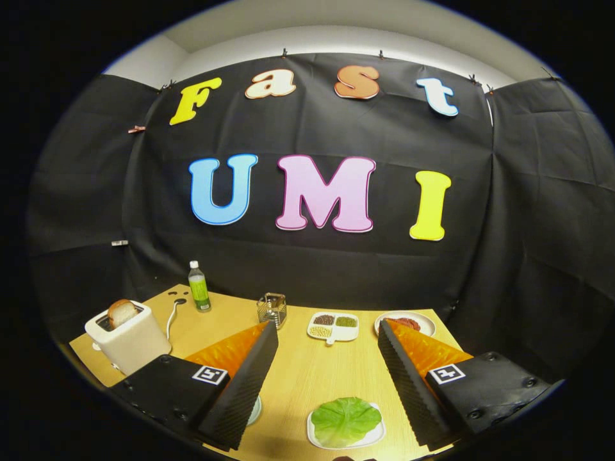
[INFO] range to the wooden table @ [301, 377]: 37.3 cm.
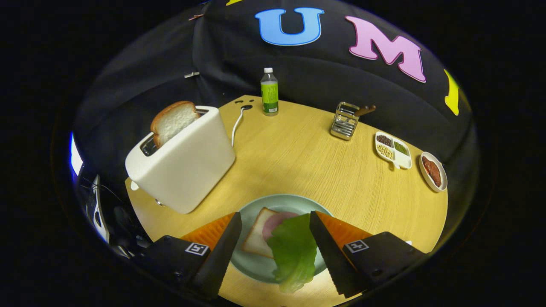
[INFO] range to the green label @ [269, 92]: 45.1 cm.
